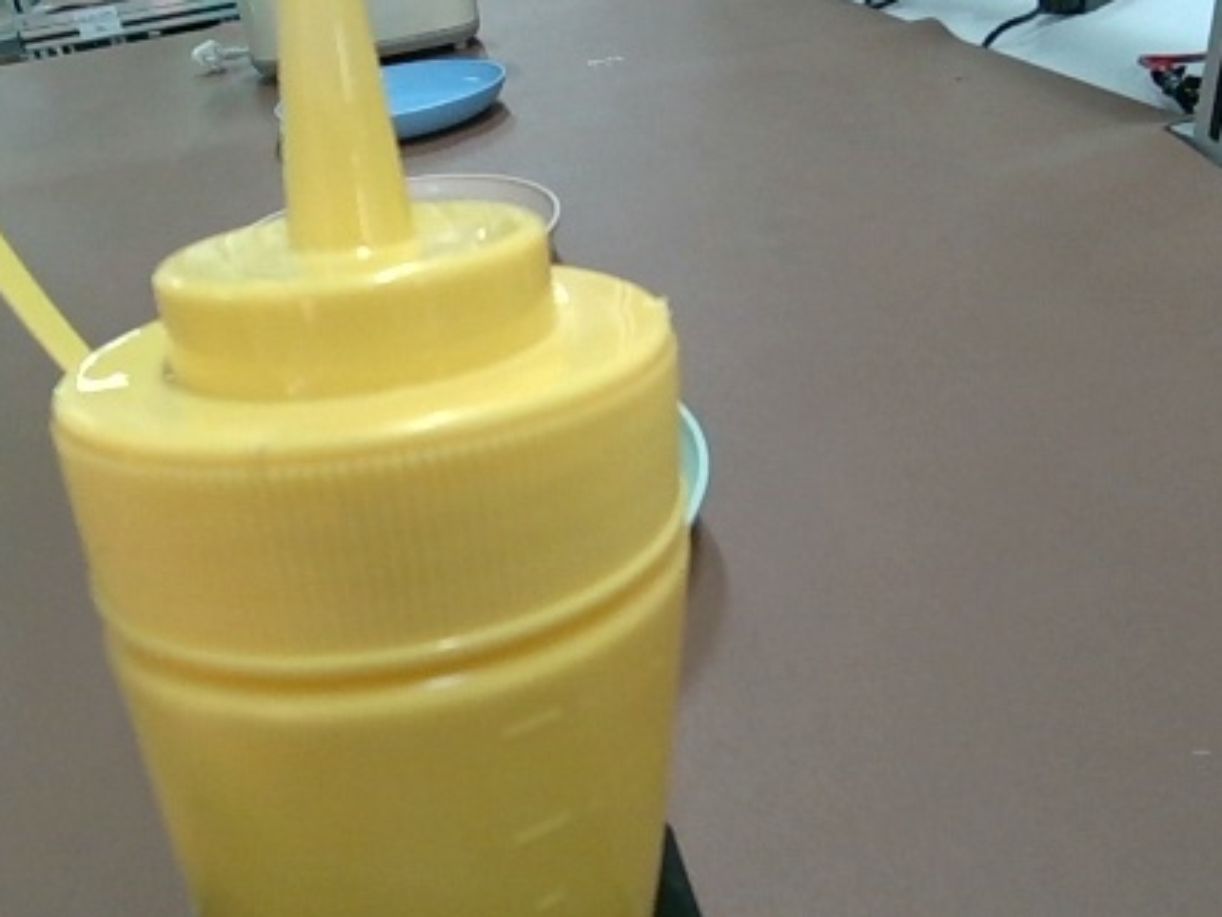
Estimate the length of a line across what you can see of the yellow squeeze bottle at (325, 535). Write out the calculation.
Real size ≈ 4.7 cm
Endpoints: (87, 549), (680, 515)
Apparent size = √((680 - 87)² + (549 - 515)²) = 594 px
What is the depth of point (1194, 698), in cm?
28.6
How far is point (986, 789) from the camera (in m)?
0.27
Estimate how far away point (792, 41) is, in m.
1.00
